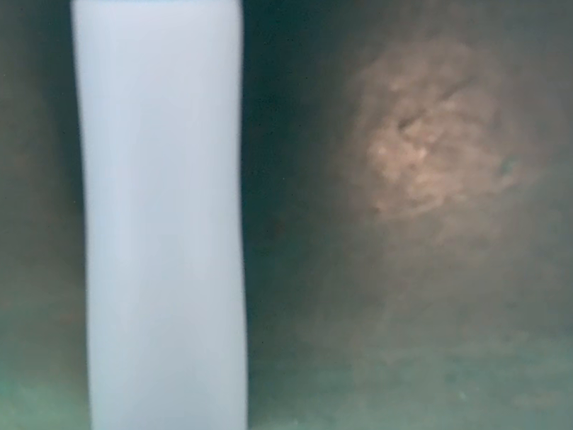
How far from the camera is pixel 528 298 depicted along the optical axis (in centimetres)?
8.9

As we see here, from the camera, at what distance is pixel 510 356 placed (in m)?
0.097

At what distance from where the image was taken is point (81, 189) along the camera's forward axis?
6.8 cm

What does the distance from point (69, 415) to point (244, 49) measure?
0.280 feet

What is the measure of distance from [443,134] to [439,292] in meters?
0.027

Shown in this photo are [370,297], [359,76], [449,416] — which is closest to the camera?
[359,76]

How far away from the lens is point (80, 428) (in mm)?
103

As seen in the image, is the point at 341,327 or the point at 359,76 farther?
the point at 341,327

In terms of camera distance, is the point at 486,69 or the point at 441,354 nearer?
the point at 486,69

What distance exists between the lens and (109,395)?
6.0 centimetres

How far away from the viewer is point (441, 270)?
8.4 centimetres

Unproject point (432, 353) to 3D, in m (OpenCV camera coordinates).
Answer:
(0.024, 0.023, 0.095)

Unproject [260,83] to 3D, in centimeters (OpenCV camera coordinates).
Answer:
(-0.4, -1.6, 6.3)

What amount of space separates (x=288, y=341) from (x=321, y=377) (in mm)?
12

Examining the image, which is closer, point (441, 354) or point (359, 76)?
point (359, 76)

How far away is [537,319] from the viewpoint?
9.2 cm

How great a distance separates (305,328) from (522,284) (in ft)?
0.110

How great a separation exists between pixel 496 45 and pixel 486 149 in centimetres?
1.3

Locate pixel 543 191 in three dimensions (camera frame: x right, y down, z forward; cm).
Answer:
(3.3, -0.3, 7.7)

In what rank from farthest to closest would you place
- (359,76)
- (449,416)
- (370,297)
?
(449,416) → (370,297) → (359,76)

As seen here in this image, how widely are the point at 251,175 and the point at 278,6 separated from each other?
2.2 centimetres

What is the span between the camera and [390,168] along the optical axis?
7.2 cm

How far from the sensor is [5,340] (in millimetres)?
85
